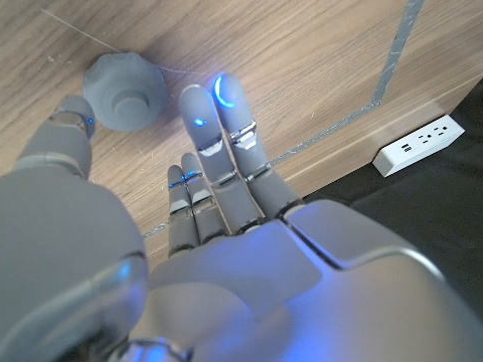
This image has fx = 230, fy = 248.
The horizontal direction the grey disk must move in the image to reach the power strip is right.
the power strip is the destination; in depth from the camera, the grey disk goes farther
